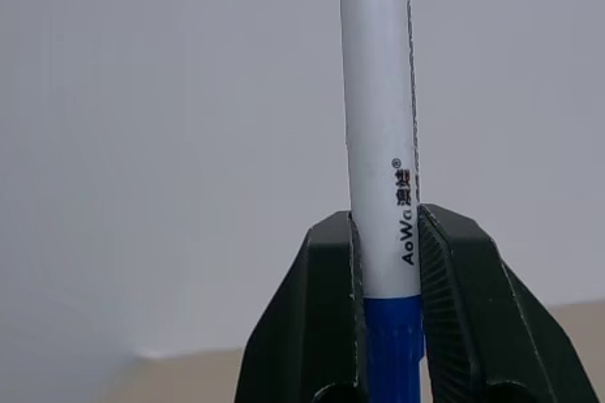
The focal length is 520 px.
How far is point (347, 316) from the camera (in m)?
0.065
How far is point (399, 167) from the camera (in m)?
0.094
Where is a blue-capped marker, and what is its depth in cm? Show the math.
Position in the image: (380, 86)
Edges: (349, 171), (416, 168)
Span in the image = sqrt((416 - 349)^2 + (171 - 168)^2) = 67 px
Real span: about 1.2 cm
Depth = focal length * real span / span in the image = 520 * 1.2 / 67 = 9.3 cm
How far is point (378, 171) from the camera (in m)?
0.094
